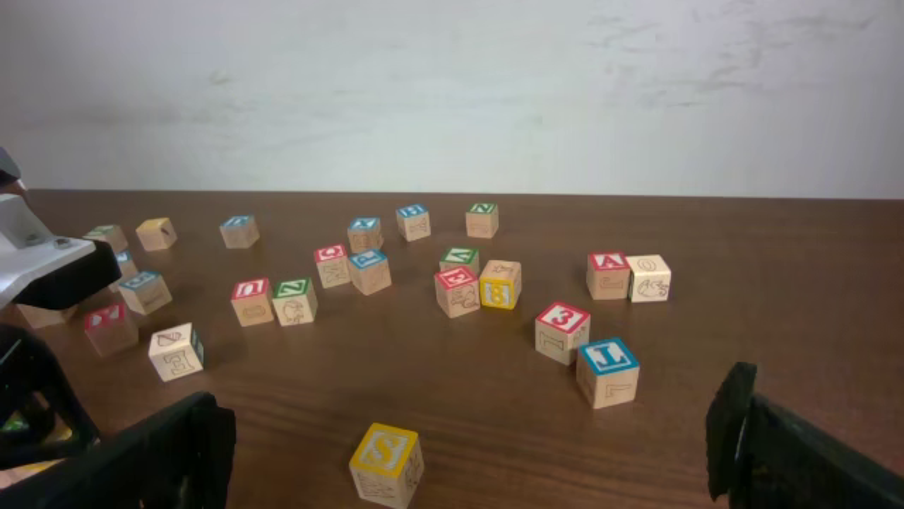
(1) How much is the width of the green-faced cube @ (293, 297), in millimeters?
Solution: Roughly 37 mm
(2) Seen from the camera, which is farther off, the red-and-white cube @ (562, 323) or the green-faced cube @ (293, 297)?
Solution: The green-faced cube
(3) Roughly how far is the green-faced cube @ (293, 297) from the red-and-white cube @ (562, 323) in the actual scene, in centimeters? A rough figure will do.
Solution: Roughly 23 cm
